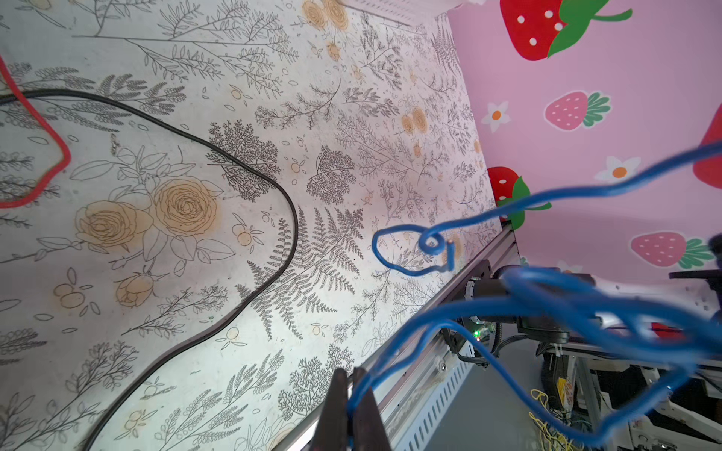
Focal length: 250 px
Q: Say whether the spot at pixel (184, 188) sits closer to the lens than the spot at pixel (488, 259) does. Reply YES or NO.
A: YES
Q: Which object lies further away from the lens, the spot at pixel (80, 250) or the spot at pixel (164, 244)?
A: the spot at pixel (164, 244)
Q: Estimate the distance from the camera to the spot at pixel (94, 115). Answer in mm.
A: approx. 153 millimetres
Q: Tell me the distance from the viewpoint to the spot at pixel (639, 11). Answer in mm.
A: approx. 416 millimetres
Q: what is distance between the spot at pixel (639, 11) and the spot at pixel (117, 374)
Answer in mm.
A: approx. 785 millimetres
